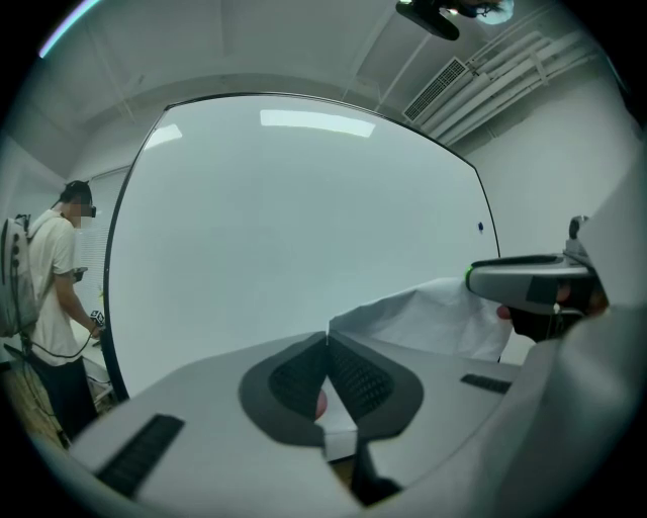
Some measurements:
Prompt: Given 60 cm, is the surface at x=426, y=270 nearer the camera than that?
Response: Yes

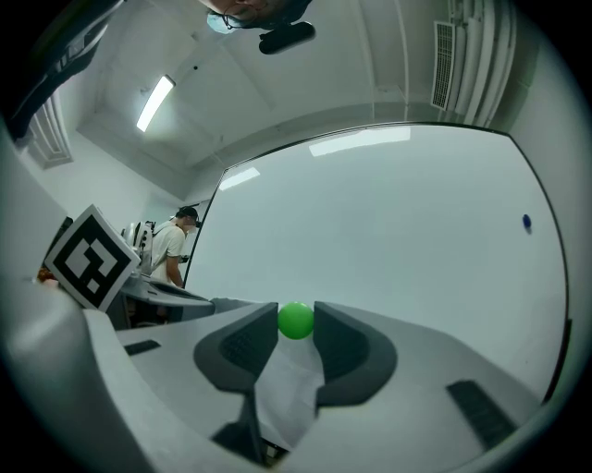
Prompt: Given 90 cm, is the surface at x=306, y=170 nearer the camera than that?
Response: Yes

